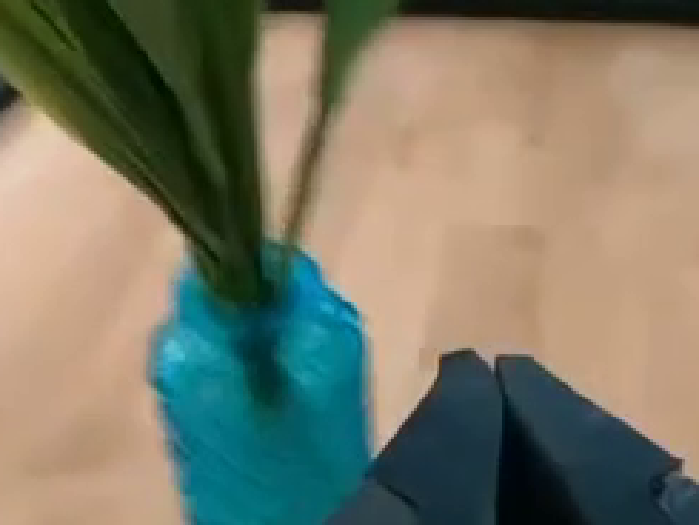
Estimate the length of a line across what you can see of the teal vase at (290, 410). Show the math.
Real span: about 5.1 cm
Opposite edges: (166, 440), (366, 392)
Apparent span = sqrt((366 - 166)^2 + (440 - 392)^2) = 206 px
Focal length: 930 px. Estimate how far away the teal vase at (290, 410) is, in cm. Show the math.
Distance = focal length * real span / apparent span = 930 * 5.1 / 206 = 23.0 cm
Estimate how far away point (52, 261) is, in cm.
46.7
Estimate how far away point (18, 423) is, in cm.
37.3
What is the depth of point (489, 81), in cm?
63.0
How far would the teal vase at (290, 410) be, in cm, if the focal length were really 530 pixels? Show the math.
Distance = focal length * real span / apparent span = 530 * 5.1 / 206 = 13.1 cm
